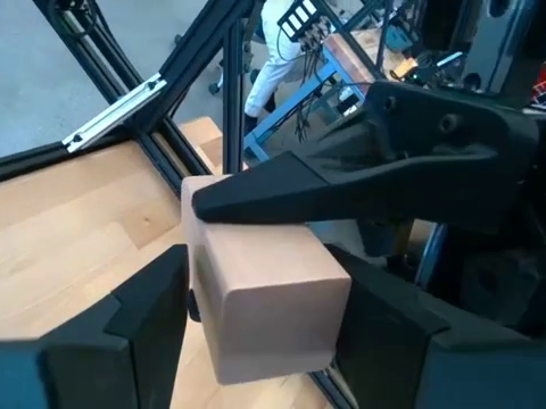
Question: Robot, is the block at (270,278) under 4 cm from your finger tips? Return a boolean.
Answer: True

